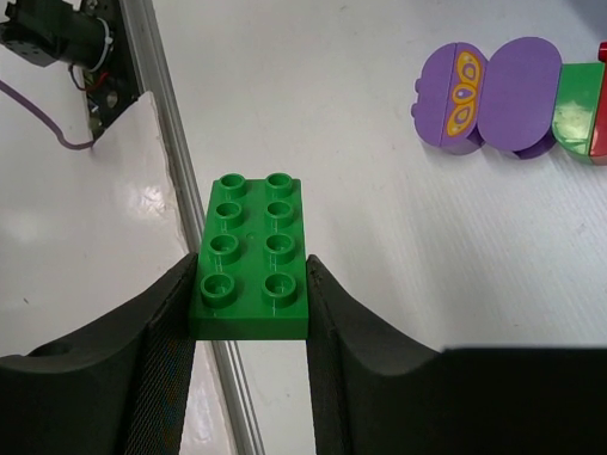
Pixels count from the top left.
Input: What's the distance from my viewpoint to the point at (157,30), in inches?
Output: around 20.2 inches
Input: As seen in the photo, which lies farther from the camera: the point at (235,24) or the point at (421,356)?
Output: the point at (235,24)
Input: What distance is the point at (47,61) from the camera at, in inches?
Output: around 19.6 inches
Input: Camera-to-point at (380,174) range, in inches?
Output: around 13.5 inches
